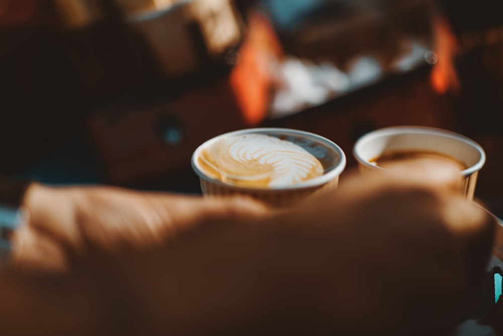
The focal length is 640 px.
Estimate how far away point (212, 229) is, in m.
0.258
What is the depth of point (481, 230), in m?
0.269
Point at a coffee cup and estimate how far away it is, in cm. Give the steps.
Position in the image: (268, 164)
Endpoints: (191, 162), (344, 164)
Size in pixels = √((344 - 191)² + (164 - 162)²) = 153 px
True size ≈ 8.4 cm
Depth = focal length × true size / size in pixels = 640 × 8.4 / 153 = 35.1 cm
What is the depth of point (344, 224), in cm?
25.6
